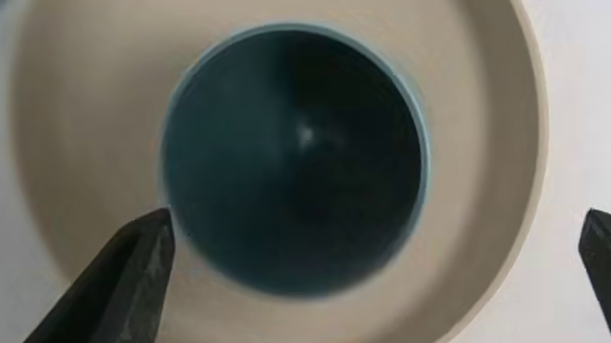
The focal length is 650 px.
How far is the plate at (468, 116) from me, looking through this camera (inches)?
10.0
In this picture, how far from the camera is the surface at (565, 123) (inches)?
9.9
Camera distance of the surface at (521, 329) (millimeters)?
269
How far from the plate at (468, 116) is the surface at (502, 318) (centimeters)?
8.8
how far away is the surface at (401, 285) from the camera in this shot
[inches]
10.6
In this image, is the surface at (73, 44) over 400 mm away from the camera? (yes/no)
No.
